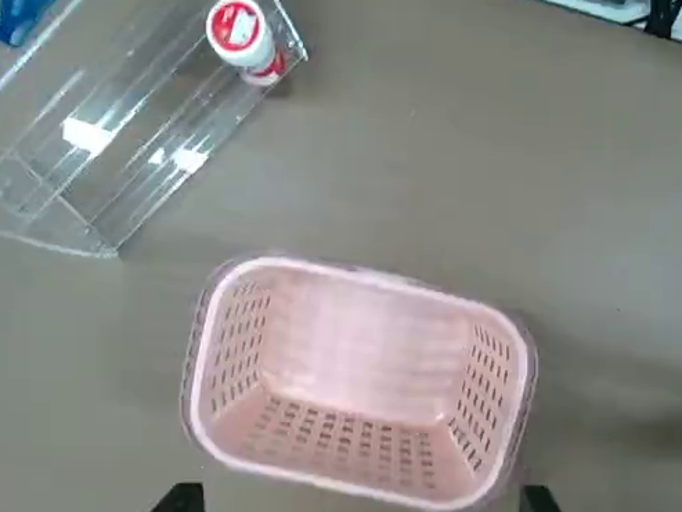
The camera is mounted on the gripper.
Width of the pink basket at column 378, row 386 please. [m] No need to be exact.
about 0.20 metres

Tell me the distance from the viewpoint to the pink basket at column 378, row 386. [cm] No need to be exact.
about 64 centimetres

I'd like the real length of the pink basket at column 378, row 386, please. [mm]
about 298 millimetres

